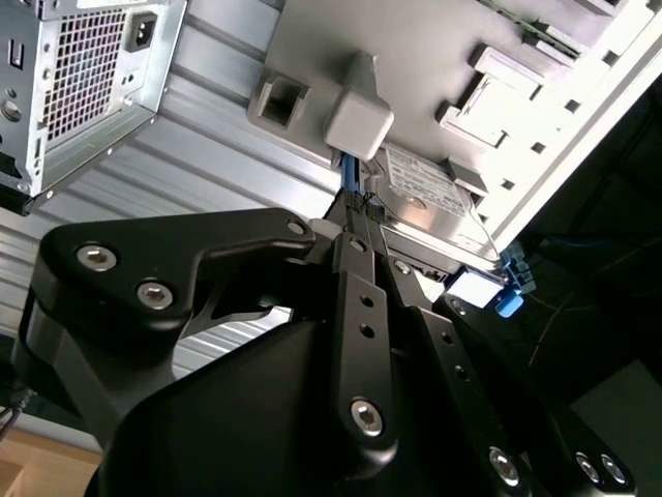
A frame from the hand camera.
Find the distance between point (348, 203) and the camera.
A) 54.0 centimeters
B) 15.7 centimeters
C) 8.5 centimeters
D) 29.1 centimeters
B)
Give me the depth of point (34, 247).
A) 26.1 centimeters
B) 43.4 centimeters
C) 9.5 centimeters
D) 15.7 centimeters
B)
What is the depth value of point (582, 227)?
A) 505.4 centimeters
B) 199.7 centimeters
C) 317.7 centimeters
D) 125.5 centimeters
D)
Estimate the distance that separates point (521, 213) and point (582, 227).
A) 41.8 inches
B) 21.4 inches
A)
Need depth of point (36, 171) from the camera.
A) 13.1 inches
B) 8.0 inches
B)
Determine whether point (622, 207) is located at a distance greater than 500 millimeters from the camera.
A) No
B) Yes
B)
